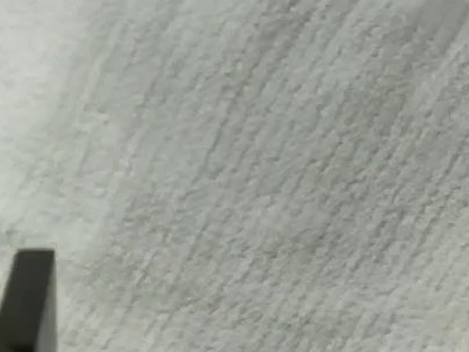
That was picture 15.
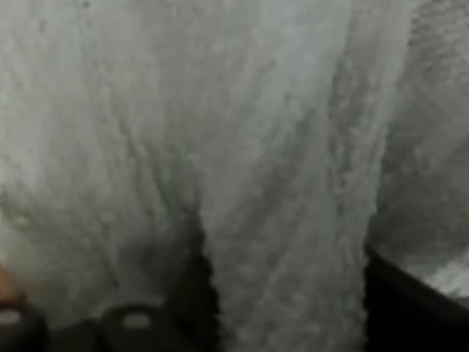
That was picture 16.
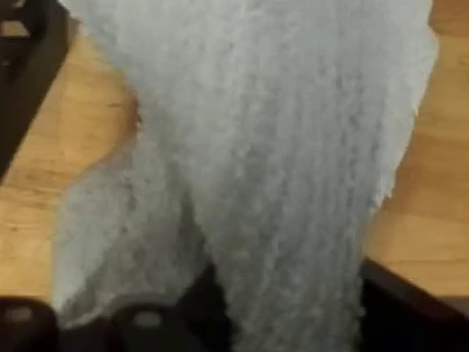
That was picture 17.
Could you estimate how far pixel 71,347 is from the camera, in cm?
11.6 cm
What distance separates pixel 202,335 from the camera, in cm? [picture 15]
27.5 cm
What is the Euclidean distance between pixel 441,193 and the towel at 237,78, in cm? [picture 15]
7.3 cm
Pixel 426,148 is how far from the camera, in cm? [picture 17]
36.0 cm
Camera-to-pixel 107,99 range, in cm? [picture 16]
15.1 cm
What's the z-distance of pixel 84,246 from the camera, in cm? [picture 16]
15.9 cm
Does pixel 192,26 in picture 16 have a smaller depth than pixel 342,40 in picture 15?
yes
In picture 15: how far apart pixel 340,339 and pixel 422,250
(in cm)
3.9 cm
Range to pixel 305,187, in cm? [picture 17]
14.1 cm
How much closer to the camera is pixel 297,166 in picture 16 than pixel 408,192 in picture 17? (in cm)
21.3 cm
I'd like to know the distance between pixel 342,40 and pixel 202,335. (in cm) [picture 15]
10.3 cm
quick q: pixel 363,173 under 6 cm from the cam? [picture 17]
no
